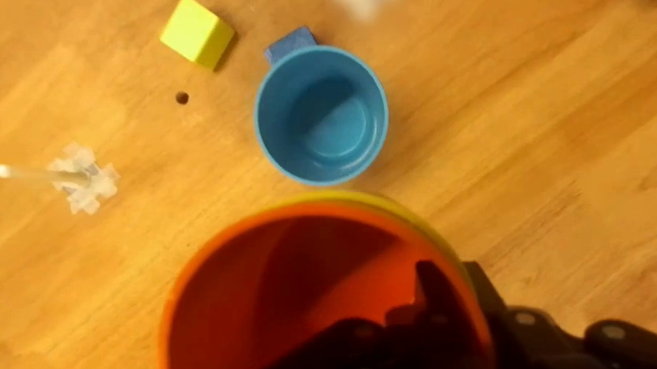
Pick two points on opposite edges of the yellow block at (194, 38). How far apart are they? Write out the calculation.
True size ≈ 3.5 cm
Opposite edges: (183, 56), (212, 11)
Size in pixels = sqrt((212 - 183)^2 + (56 - 11)^2) = 54 px
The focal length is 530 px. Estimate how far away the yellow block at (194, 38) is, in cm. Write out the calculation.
Distance = focal length * true size / size in pixels = 530 * 3.5 / 54 = 34.4 cm
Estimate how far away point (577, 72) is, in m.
0.373
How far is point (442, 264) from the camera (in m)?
0.133
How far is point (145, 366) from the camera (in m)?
0.429
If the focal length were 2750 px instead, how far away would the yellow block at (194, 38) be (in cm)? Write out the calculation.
Distance = focal length * true size / size in pixels = 2750 * 3.5 / 54 = 178.2 cm
